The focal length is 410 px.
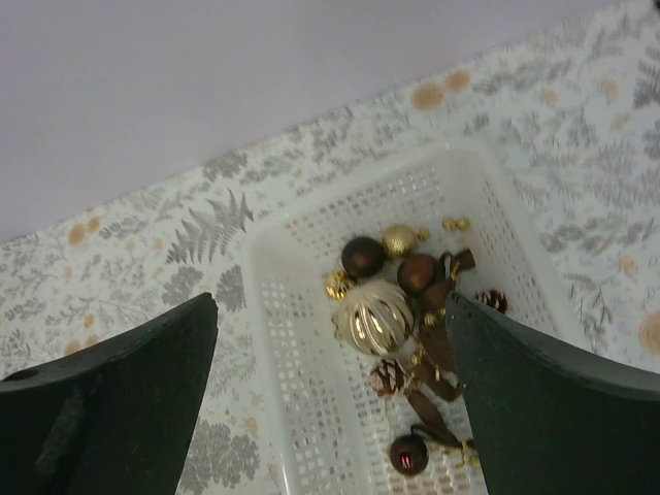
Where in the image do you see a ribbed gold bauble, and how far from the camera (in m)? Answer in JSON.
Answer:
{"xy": [373, 317], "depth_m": 0.380}

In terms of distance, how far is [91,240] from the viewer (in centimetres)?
67.0

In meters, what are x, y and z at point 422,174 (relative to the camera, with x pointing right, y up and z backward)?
(0.086, 0.075, -0.395)

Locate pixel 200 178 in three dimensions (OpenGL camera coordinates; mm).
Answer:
(-203, 111, -613)

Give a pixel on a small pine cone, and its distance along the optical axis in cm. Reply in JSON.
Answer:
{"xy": [389, 376], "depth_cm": 39.5}

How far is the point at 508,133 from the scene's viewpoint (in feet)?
1.498

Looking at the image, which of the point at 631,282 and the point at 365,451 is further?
the point at 365,451

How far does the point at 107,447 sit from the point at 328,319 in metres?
0.396

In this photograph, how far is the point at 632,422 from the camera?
5.6 centimetres

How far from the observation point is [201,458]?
492 millimetres

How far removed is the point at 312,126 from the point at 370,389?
0.354 meters

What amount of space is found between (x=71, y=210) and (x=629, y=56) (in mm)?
824

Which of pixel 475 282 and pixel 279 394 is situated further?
pixel 475 282

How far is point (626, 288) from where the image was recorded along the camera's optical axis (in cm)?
37.6

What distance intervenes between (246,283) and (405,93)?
31.8cm

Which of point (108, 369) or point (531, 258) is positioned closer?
point (108, 369)

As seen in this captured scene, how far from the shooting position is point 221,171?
60.2 cm

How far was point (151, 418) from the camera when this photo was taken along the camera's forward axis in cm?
9.6

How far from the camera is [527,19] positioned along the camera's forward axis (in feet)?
1.491
